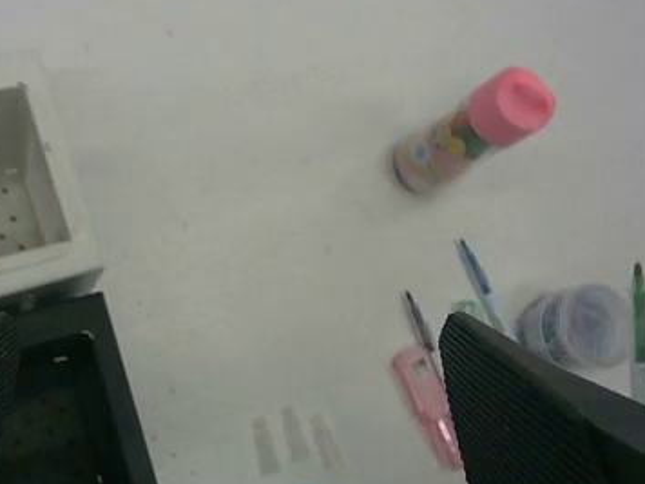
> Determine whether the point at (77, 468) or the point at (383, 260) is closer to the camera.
Between the point at (77, 468) and the point at (383, 260), the one that comes first in depth is the point at (77, 468).
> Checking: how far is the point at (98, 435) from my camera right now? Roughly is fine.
The distance from the camera to the point at (98, 435) comes out to 34 centimetres.
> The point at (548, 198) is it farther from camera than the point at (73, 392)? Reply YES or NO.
YES.
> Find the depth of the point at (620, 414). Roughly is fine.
Measured from the camera, the point at (620, 414) is 10 centimetres away.
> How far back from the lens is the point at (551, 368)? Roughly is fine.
Looking through the camera, the point at (551, 368) is about 11 centimetres away.
